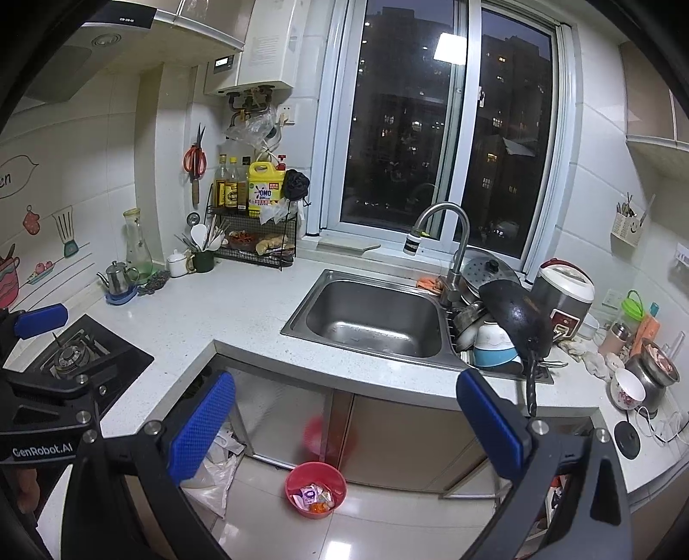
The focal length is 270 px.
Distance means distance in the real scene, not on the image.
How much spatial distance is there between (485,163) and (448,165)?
0.162 m

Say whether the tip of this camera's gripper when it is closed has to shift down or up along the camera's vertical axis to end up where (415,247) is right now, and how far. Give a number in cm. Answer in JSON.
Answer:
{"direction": "up", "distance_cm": 16.4}

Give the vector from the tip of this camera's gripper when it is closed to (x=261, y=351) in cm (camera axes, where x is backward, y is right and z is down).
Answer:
(-45.0, -20.0, 9.7)

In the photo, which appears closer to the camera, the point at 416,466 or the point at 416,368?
the point at 416,368

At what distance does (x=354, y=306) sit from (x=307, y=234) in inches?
14.36

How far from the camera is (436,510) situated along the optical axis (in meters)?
0.835

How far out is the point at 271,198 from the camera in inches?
34.91

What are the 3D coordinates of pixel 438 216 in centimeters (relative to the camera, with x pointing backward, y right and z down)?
(-100.7, 37.5, -32.0)

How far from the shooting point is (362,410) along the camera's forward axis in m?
0.618

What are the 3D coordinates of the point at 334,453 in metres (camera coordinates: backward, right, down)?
(-0.781, -0.043, 0.545)

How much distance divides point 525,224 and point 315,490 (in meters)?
1.435

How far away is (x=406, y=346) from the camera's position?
37.27 inches

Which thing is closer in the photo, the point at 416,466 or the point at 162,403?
the point at 162,403

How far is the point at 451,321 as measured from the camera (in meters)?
0.784

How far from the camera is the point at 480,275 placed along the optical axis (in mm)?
868

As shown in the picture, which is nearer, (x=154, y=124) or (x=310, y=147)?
(x=154, y=124)

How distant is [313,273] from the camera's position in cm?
95.4

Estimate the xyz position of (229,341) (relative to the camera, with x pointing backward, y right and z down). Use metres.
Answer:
(-0.591, -0.286, 0.116)

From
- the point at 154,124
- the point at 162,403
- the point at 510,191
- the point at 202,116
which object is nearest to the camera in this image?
the point at 162,403

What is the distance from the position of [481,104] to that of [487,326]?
852 millimetres

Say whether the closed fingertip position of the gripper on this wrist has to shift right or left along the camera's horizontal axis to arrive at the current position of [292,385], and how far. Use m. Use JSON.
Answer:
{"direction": "left", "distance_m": 0.135}

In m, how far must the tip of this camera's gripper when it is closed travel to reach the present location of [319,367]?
0.455

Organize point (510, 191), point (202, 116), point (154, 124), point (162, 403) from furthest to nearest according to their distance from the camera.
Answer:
point (510, 191) > point (202, 116) > point (154, 124) > point (162, 403)

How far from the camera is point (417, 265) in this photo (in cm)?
98.9

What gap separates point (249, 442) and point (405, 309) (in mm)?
817

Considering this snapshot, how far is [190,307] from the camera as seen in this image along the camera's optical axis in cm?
68.4

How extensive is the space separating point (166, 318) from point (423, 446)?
0.835 m
